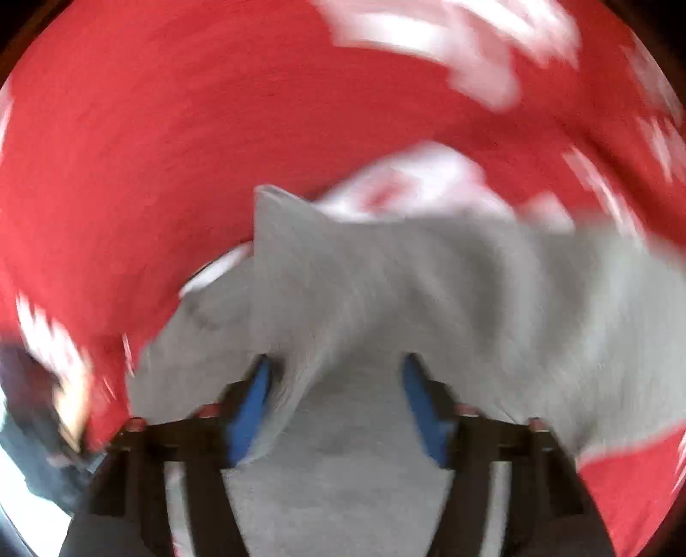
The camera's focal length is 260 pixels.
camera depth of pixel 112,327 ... 31 centimetres
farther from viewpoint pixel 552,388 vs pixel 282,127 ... Pixel 282,127
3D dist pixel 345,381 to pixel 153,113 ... 20 centimetres
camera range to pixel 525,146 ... 16 centimetres
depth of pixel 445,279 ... 15 centimetres
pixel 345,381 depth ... 16 centimetres
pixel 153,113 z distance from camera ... 9 centimetres
